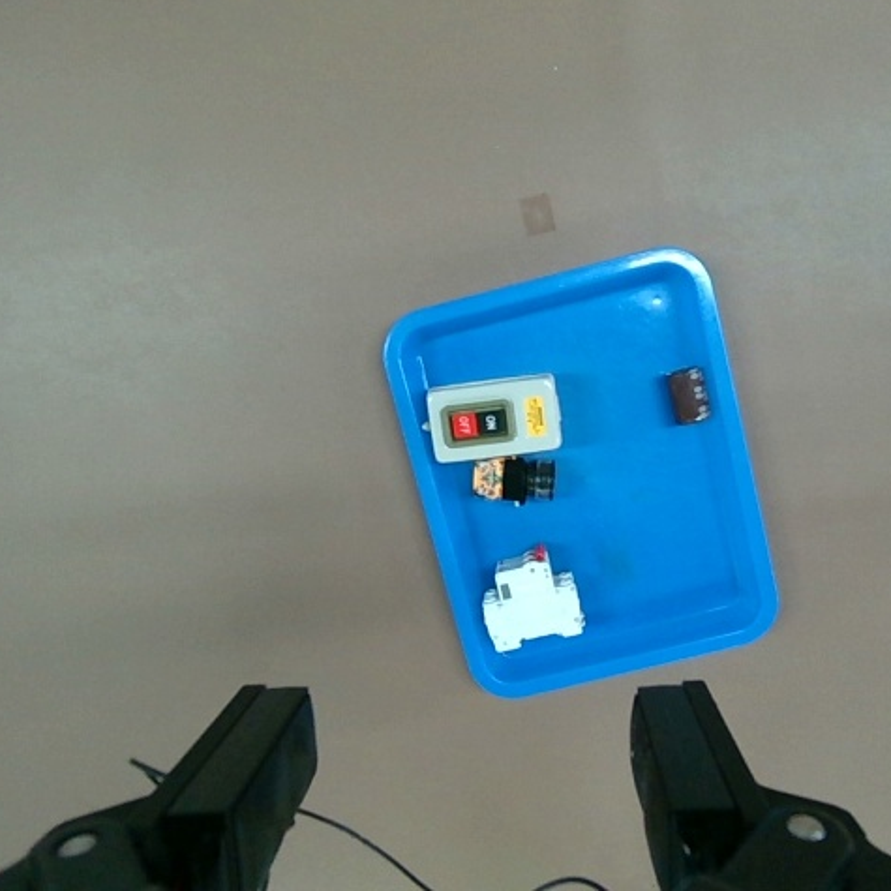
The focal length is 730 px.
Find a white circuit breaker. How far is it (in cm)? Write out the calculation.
Pixel: (533, 603)
Edges: (483, 610), (577, 586)
Size in pixels = √((577 − 483)² + (610 − 586)²) = 97 px
Real size ≈ 8.0 cm
Distance = focal length × real size ÷ size in pixels = 730 × 8.0 ÷ 97 = 60.2 cm
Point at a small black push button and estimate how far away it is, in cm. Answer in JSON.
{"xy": [514, 479], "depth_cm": 58.3}
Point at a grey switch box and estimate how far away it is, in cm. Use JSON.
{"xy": [498, 415], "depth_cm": 55.5}
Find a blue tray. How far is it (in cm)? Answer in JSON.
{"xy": [574, 469], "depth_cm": 61.5}
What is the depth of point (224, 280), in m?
0.599
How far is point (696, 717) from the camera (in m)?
0.189
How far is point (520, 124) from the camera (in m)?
0.577
